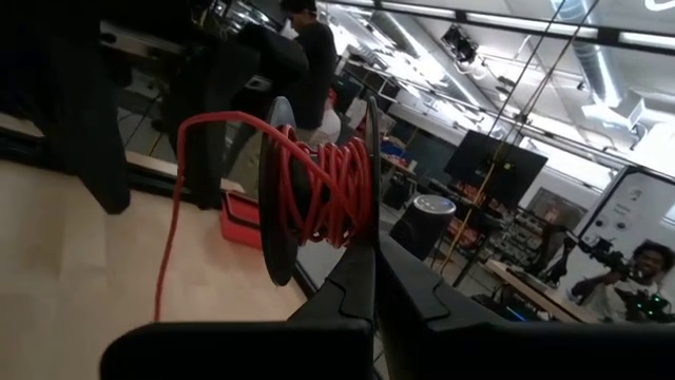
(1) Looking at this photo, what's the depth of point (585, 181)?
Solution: Looks like 179.3 in.
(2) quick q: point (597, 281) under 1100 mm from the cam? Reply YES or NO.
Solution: NO
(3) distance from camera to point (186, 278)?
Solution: About 18.3 in from the camera.
